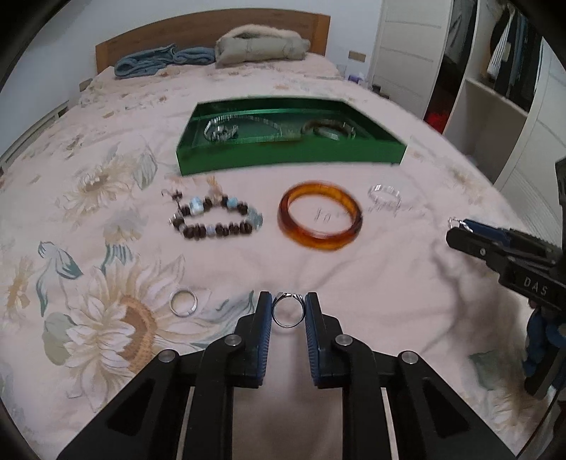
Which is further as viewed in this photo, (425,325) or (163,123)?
(163,123)

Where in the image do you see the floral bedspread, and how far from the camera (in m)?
(371, 283), 0.153 m

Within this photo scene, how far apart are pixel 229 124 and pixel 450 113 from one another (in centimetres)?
140.6

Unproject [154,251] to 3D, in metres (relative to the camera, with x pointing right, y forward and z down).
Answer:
(-0.107, 0.152, 0.009)

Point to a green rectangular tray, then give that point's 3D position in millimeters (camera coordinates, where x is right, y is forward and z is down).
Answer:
(290, 154), at (3, 235, -98)

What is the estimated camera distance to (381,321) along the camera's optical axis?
13.4 cm

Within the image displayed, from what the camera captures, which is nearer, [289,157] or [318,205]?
[318,205]

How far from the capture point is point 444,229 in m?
0.201

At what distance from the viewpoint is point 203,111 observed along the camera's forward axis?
1.113ft

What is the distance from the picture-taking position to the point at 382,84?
136.5 centimetres

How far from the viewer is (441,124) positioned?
104.5cm

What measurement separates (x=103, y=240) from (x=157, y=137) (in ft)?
0.704

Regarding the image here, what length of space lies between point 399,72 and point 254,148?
5.705 ft

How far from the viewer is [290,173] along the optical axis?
0.759ft

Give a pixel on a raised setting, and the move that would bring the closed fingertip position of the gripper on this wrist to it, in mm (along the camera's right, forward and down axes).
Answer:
[288,313], offset (1, 3, 12)

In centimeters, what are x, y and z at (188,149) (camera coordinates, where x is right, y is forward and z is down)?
(-10.4, 19.8, -9.6)

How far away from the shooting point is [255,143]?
0.709 ft

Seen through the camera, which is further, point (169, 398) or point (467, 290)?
point (467, 290)

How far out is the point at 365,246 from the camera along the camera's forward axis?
0.176 m

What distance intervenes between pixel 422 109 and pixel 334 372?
5.421 ft
